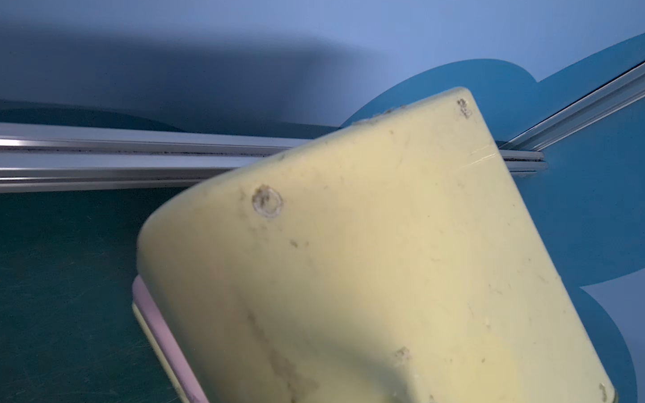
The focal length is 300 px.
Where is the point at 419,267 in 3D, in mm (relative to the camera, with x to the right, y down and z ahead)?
(37, 24, 115)

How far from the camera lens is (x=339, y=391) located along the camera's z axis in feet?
0.27

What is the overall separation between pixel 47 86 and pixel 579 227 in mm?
757

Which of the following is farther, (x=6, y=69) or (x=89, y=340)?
(x=89, y=340)

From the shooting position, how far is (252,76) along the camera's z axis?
26.4 cm

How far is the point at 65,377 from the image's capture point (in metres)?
0.21

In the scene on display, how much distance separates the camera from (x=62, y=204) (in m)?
0.24

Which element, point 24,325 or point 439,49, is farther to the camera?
point 439,49

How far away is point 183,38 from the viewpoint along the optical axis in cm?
21.4

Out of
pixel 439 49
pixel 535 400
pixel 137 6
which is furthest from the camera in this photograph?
pixel 439 49

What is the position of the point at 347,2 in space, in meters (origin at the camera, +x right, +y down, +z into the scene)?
(0.017, -0.133, 0.229)

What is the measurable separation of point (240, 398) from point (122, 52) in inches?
9.06

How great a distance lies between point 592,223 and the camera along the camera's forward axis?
1.807 feet

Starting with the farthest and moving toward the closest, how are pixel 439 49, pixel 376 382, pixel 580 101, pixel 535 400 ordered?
1. pixel 580 101
2. pixel 439 49
3. pixel 535 400
4. pixel 376 382

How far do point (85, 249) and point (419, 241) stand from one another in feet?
0.88

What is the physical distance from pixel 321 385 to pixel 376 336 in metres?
0.02

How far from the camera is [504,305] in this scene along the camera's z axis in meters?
0.14

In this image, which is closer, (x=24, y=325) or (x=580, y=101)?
(x=24, y=325)

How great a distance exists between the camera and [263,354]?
7.6 centimetres

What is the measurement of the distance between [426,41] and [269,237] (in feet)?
0.90

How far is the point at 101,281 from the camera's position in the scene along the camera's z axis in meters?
0.24

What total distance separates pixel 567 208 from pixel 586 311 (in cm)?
17.9

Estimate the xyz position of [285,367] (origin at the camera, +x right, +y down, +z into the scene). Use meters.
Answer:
(-0.010, 0.042, 0.076)
